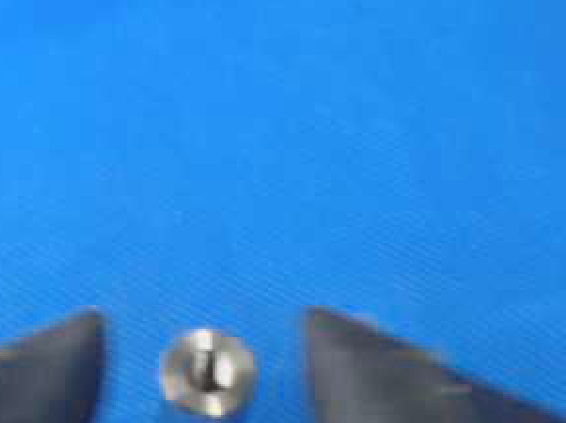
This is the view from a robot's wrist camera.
Operator: Distance of point 177,328 from the lens?
[A] 20 centimetres
[B] 12 centimetres
[C] 7 centimetres
[D] 35 centimetres
Robot: [A]
Operator: How far does point 488,130 sit from point 245,69?
[A] 3 centimetres
[B] 5 centimetres
[C] 14 centimetres
[D] 8 centimetres
Robot: [B]
Operator: What's the camera's distance to point 241,324?
[A] 21 centimetres
[B] 31 centimetres
Robot: [A]
Operator: Less than 30 centimetres between the lens and point 245,69?
[A] No
[B] Yes
Robot: [B]
Operator: What's the distance from my viewpoint to point 490,235?
[A] 22 centimetres
[B] 68 centimetres
[C] 13 centimetres
[D] 39 centimetres
Robot: [A]
